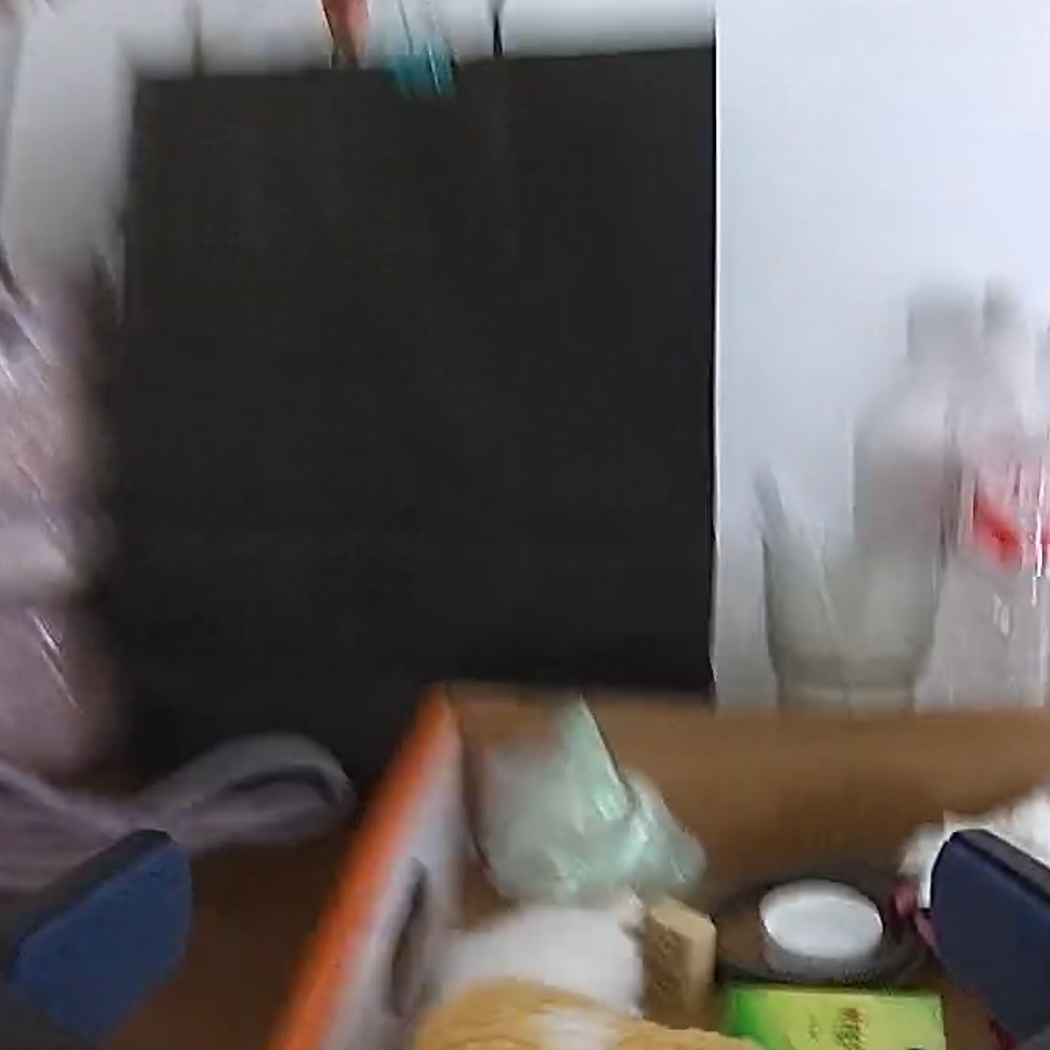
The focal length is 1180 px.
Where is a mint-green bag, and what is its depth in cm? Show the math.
Location: (583, 804)
Opposite edges: (499, 894), (645, 780)
Apparent span = √((645 - 499)² + (894 - 780)²) = 185 px
Real span ≈ 6.5 cm
Depth = focal length × real span / apparent span = 1180 × 6.5 / 185 = 41.5 cm
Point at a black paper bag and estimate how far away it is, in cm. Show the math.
Location: (419, 383)
Opposite edges: (404, 728), (407, 90)
Apparent span = √((407 - 404)² + (728 - 90)²) = 638 px
Real span ≈ 26.2 cm
Depth = focal length × real span / apparent span = 1180 × 26.2 / 638 = 48.5 cm
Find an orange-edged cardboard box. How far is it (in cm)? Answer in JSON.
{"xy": [356, 898], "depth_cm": 29.8}
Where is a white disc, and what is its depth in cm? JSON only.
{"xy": [818, 922], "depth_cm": 38.1}
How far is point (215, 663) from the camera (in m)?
0.490
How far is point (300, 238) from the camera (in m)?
0.455
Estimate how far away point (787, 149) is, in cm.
52.6
